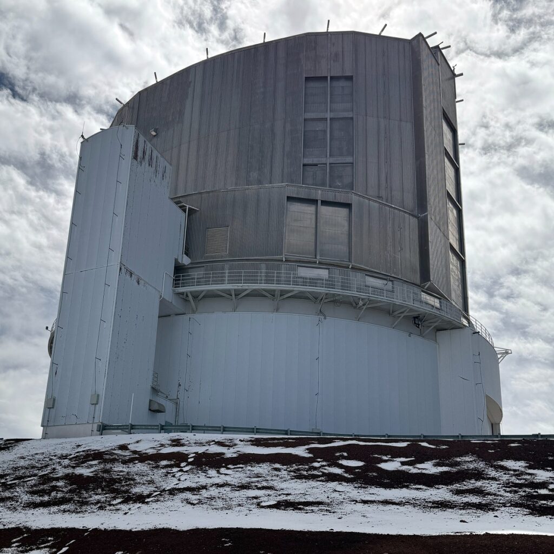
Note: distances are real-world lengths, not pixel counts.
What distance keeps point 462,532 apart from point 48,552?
8.48 m

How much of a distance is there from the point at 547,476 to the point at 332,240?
890 inches

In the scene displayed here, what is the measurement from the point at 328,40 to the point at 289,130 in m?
7.14

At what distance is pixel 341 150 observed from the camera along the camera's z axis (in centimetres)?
4434

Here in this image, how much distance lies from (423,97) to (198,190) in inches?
611

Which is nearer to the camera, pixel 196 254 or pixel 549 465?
pixel 549 465

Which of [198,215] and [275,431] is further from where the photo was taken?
[198,215]

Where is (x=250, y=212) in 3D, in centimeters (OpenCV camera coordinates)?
(-154, -368, 4128)

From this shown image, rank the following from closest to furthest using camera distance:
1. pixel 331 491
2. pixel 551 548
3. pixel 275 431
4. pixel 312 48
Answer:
1. pixel 551 548
2. pixel 331 491
3. pixel 275 431
4. pixel 312 48

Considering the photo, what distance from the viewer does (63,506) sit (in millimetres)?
18469

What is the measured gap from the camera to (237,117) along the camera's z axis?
149 ft

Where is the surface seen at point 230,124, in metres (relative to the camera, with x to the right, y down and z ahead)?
(-2.92, -9.66, 45.50)

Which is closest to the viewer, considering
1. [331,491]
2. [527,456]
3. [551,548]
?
[551,548]

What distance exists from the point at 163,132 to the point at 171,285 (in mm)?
14415

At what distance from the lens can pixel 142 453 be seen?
24.4 m

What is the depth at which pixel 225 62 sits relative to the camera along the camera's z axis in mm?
47531

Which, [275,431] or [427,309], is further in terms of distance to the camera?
[427,309]

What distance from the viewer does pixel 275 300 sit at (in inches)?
1515

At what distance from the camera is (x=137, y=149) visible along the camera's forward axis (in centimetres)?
3666

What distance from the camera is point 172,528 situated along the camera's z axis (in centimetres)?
1576

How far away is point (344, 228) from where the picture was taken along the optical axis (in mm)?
40875

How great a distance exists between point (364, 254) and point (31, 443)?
67.4 ft

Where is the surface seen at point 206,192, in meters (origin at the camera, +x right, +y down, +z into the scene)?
(-4.23, -5.04, 43.09)
